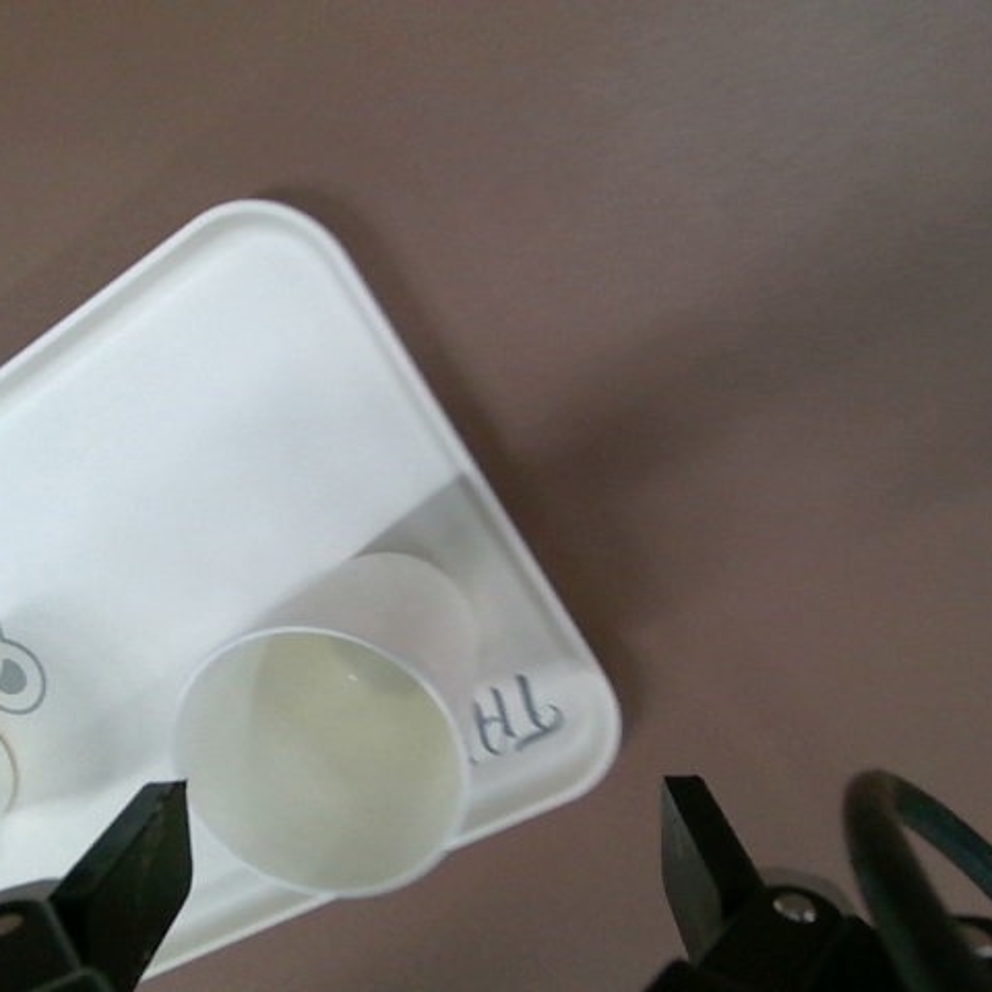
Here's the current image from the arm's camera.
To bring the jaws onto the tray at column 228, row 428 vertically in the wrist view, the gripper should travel 2.8 inches up.
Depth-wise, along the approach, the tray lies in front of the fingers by 4.3 inches.
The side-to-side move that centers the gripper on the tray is 2.8 inches left.
